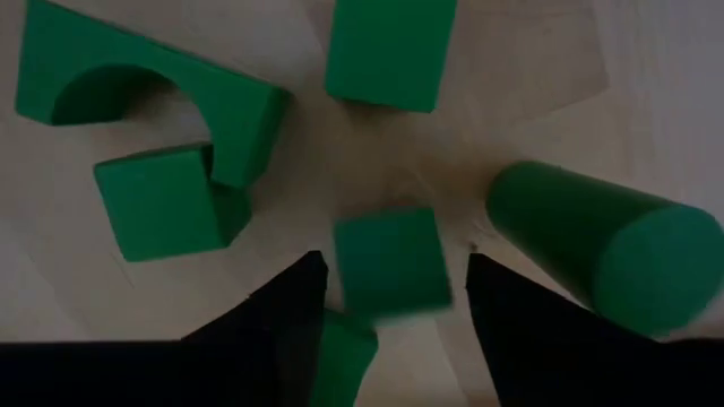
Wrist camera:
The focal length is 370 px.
If the arch started tipping sideways toward the green cube at <393, 262>, which side of the arch, left or right as the camera sees it, would need a brace?

right

To nest the green cube at <393, 262> onto the arch, which horizontal direction must the green cube at <393, 262> move as the camera sees it: right or left?

left

Discarding the one that sits higher in the picture, which of the cylinder at <594, 242> or the arch is kept?

the cylinder

With y measured downward from the top of the image, whose center has the higher y number, the green cube at <393, 262> or the arch?

the green cube

